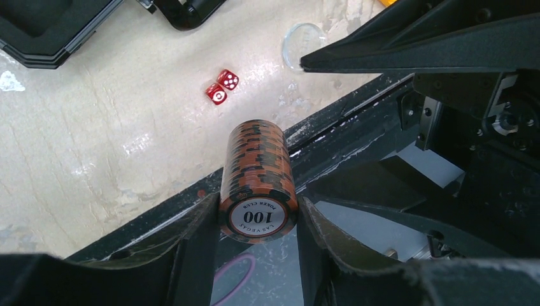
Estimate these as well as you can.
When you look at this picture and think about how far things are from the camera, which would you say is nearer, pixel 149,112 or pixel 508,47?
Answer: pixel 508,47
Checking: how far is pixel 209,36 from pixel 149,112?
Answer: 10.2 cm
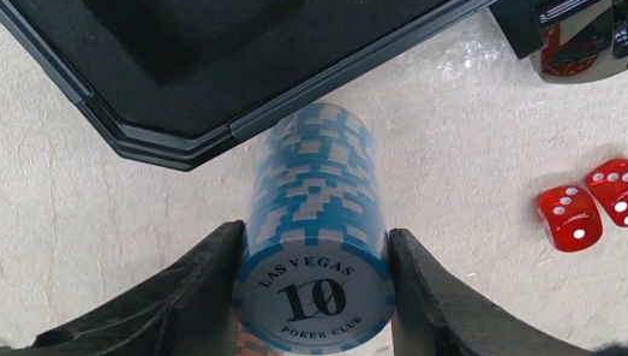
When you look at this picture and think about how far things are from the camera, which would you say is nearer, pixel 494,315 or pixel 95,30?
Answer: pixel 494,315
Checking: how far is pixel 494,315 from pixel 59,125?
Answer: 15.4 cm
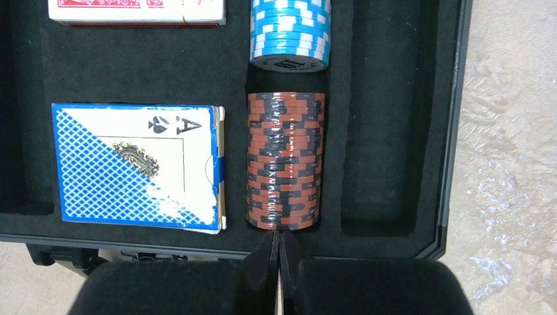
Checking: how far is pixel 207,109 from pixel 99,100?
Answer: 6.5 cm
